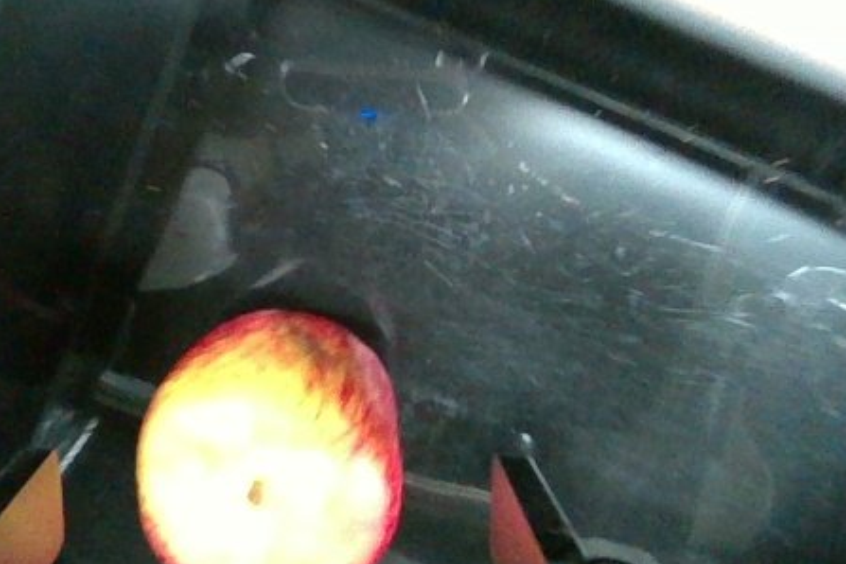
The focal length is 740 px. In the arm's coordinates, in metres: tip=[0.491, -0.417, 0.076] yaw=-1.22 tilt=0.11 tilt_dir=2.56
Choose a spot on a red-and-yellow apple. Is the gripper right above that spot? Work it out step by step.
Red-and-yellow apple: pixel (271, 466)
Where the gripper would land: (282, 473)
Gap right in the image: about -0.003 m
Gap up in the image: about 0.001 m
Image right, in the arm's axes = (cos(yaw), sin(yaw)) = (cos(-1.22), sin(-1.22)) = (0.344, -0.939)
Image up, in the arm's axes = (-sin(yaw), cos(yaw)) = (0.939, 0.344)
Move = gap right * image right + gap up * image up = -0.003 * (0.344, -0.939) + 0.001 * (0.939, 0.344) = (0.000, 0.003) m
New position = tip + move = (0.491, -0.417) + (0.000, 0.003) = (0.491, -0.414) m
Distance to move = sqrt(0.000^2 + 0.003^2) = 0.003 m
Lined up (within 0.02 m)? 0.003 < 0.02, so yes
